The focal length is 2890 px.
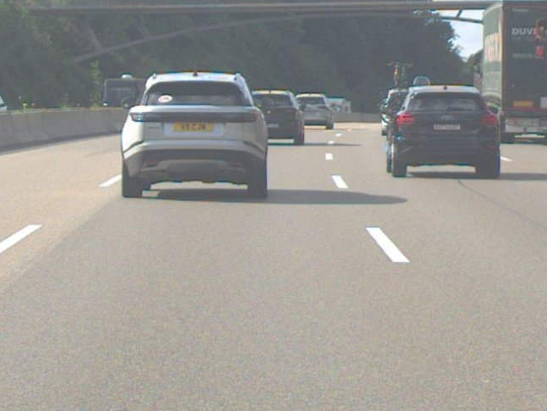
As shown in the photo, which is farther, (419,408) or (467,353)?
(467,353)

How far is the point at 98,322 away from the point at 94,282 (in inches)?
143

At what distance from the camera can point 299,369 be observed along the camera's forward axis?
15404 mm

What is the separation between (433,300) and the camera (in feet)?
65.7

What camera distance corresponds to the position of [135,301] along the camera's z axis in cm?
1979

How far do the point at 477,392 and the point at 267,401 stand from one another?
1.21 m

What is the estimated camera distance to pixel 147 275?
2245 cm

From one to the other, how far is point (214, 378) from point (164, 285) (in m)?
6.71

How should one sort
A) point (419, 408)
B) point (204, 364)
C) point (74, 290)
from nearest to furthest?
point (419, 408) → point (204, 364) → point (74, 290)

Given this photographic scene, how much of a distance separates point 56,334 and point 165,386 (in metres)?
2.97

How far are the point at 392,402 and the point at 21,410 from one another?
1777 millimetres

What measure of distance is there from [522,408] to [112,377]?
2.32 metres

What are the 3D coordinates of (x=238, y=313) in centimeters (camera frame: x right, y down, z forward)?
(-23, 70, 1898)

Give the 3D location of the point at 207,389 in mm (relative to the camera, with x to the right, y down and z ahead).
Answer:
(-327, 905, 14369)

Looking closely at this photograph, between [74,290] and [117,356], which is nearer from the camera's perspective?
[117,356]

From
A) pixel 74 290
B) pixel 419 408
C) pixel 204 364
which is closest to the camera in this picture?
pixel 419 408

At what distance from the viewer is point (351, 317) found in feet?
61.3

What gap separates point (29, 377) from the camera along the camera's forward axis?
14.7 metres

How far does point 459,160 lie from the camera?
151 feet

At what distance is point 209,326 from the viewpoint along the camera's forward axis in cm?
1797

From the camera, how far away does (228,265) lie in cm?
2377

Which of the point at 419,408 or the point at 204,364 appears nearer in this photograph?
the point at 419,408

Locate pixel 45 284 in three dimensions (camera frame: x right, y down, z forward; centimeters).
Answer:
(-168, 58, 2132)
